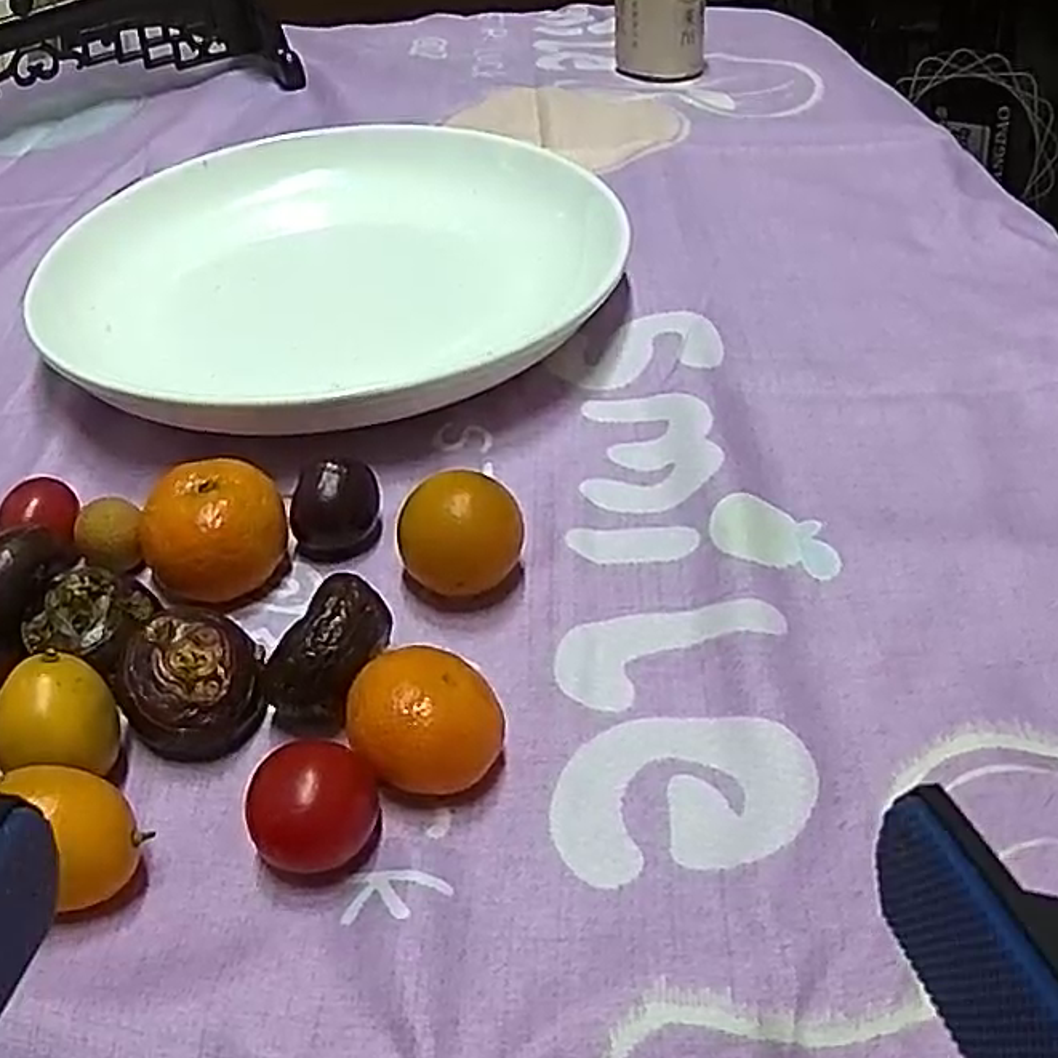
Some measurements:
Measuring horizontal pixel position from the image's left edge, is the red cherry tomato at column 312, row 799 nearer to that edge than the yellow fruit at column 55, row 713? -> no
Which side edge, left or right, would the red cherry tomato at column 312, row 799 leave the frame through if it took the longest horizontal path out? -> right
